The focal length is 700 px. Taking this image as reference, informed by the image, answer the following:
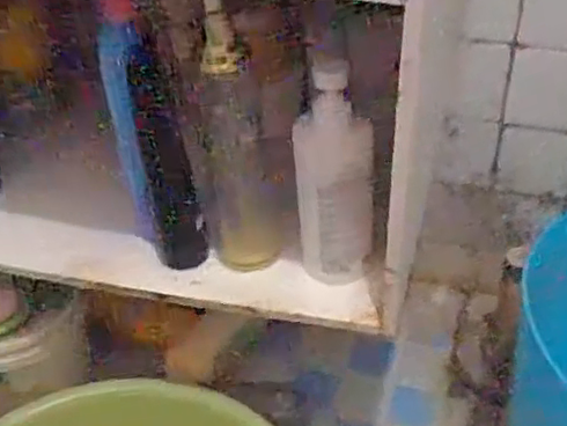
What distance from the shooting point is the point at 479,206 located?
1.04m

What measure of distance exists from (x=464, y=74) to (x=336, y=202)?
1.315 feet

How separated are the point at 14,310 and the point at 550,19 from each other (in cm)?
73.0

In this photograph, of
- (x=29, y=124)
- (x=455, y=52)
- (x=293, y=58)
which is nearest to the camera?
(x=293, y=58)

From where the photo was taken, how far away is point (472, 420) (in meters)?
0.97

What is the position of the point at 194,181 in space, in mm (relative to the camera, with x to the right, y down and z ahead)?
(-77, -27, 644)

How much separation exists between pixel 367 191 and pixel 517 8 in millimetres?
401

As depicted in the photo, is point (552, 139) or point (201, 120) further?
point (552, 139)

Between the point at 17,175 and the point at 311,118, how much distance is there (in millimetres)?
366

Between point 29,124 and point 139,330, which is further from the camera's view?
point 139,330

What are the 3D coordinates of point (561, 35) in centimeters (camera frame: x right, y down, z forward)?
(34.0, -21.6, 85.8)

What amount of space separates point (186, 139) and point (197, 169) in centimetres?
2.8

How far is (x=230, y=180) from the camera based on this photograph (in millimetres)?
640

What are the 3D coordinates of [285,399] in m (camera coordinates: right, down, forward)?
(0.003, 0.254, 0.941)

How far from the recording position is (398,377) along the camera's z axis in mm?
963

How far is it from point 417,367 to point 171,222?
1.548 feet

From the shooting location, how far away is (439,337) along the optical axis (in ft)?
3.32

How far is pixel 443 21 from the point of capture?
89.9cm

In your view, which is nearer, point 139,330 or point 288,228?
point 288,228

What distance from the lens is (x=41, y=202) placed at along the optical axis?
2.647ft

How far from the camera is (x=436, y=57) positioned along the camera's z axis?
3.022 feet

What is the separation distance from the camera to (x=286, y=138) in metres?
0.60

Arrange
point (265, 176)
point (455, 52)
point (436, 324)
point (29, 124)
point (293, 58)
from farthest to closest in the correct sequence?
point (436, 324) → point (455, 52) → point (29, 124) → point (265, 176) → point (293, 58)
